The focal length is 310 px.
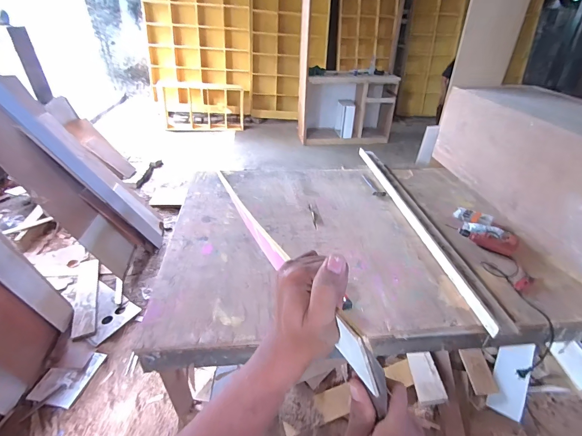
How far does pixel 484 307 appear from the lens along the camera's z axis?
1087 mm

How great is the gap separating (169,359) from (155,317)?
5.57 inches

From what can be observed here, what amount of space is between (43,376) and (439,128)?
9.671 ft

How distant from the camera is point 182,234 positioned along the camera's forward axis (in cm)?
143.7

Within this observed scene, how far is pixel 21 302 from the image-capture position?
5.583ft

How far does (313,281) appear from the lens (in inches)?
11.24

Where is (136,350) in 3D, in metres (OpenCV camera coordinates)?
(-0.480, 0.412, 0.976)

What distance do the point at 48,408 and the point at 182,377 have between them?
104.1cm

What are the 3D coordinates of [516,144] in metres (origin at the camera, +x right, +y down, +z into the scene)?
(1.166, -0.378, 1.621)

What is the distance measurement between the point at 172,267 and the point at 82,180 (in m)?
1.679

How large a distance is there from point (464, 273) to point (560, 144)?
736 millimetres

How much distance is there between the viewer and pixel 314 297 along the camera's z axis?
0.275m

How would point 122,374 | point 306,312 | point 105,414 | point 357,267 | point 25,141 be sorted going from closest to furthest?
point 306,312 < point 357,267 < point 105,414 < point 122,374 < point 25,141

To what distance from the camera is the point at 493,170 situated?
70.56 inches

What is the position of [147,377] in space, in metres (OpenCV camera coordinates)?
(-0.761, 0.843, 1.657)

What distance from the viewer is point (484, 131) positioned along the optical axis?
1.876m

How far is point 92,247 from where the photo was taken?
2.289 meters

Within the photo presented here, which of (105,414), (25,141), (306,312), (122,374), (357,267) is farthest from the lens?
(25,141)

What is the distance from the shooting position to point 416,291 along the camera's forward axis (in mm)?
1176

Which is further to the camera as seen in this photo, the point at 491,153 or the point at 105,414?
the point at 491,153

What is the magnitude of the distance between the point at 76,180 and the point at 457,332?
267.1 centimetres

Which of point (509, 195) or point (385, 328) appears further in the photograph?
point (509, 195)

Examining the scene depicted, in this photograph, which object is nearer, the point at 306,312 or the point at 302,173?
the point at 306,312
